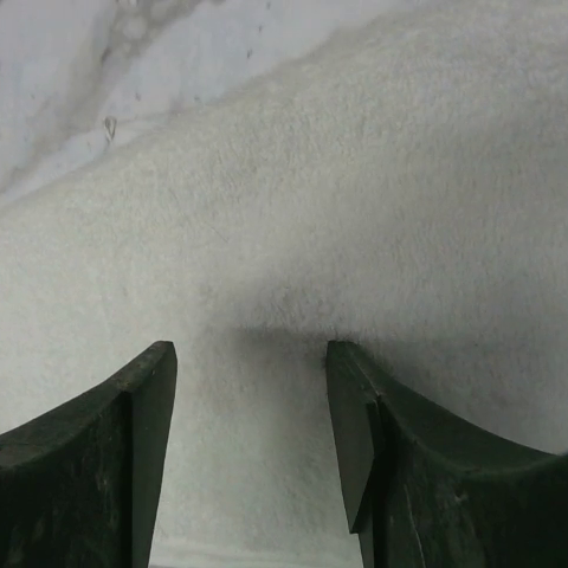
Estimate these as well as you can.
Moving straight along its axis, the tool tip reaches the level of the towel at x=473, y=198 after 1.7 cm.
Measured left/right from the fingertips, the towel sits 5.6 cm to the right.
